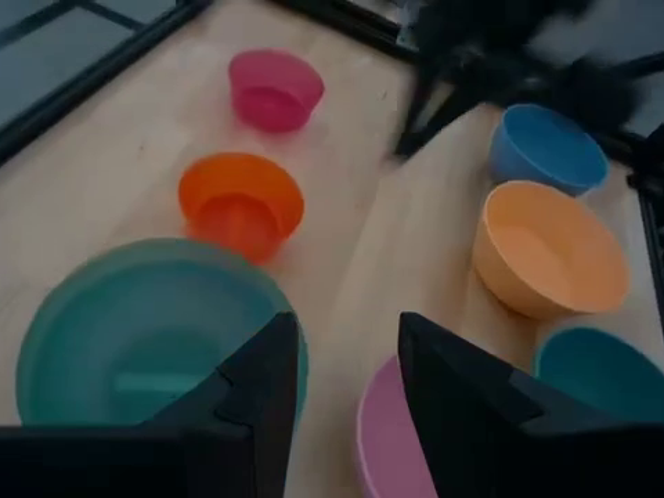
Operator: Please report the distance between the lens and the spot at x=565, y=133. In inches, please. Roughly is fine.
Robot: Its depth is about 25 in.
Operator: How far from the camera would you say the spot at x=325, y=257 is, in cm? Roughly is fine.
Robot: That's 46 cm.
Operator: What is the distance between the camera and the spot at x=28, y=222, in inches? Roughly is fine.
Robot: Estimated at 15 in.
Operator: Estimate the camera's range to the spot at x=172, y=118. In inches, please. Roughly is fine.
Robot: 20 in, roughly.
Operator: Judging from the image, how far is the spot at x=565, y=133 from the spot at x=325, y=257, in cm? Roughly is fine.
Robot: Somewhere around 40 cm.
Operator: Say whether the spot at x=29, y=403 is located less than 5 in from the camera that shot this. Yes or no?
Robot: no
